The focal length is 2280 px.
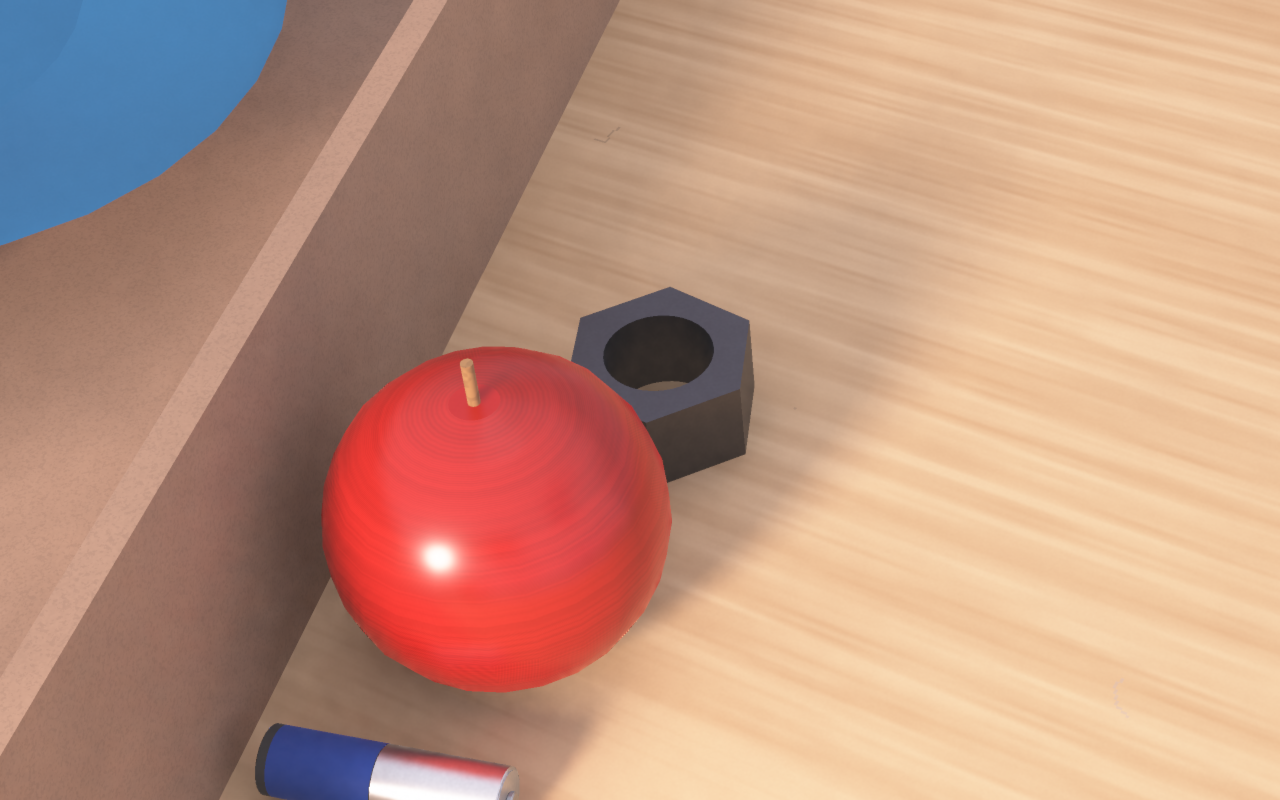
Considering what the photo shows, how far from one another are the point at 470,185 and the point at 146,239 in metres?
0.09

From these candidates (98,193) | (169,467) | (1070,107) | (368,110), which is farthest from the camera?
(1070,107)

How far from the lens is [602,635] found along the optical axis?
44.0 cm

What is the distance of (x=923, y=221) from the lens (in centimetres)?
56.1

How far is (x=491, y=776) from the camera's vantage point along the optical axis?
432 mm

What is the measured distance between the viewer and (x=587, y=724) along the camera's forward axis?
457 mm

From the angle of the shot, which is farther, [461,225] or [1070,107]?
[1070,107]

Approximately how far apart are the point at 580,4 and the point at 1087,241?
0.15 meters

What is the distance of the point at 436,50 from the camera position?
513 mm

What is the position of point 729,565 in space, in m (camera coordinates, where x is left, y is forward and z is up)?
(-0.019, 0.485, -0.035)

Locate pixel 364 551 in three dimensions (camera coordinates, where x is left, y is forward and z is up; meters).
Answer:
(0.052, 0.431, -0.029)

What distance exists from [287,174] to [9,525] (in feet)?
0.43

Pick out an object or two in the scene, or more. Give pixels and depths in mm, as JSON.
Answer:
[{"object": "nut", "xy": [677, 354], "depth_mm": 521}]

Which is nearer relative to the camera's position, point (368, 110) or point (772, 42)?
point (368, 110)

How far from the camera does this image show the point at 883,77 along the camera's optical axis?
60.5 cm

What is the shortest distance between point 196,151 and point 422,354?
115mm

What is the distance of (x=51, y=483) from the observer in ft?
1.70

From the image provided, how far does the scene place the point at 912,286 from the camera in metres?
0.54
